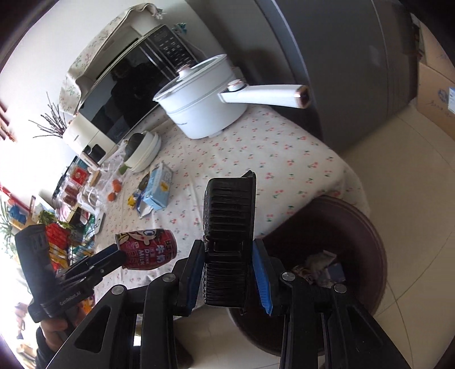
For a two-finger grasp, how wide is the black four-cell plastic tray?

The black four-cell plastic tray has a width of 3.4 centimeters.

I need to know which is nearer the camera, the dark brown bin or the black four-cell plastic tray.

When the dark brown bin and the black four-cell plastic tray are compared by distance to the camera, the closer is the black four-cell plastic tray.

